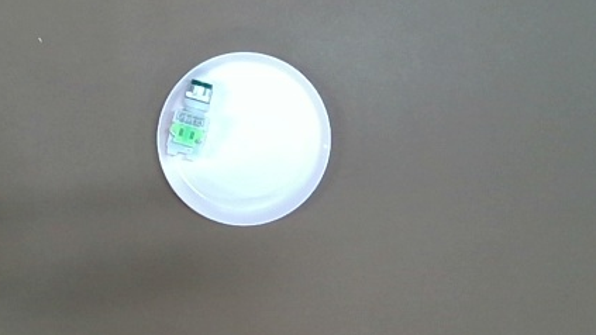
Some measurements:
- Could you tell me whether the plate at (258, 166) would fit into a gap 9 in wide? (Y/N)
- Y
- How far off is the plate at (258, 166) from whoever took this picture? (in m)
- It's roughly 0.597 m from the lens.
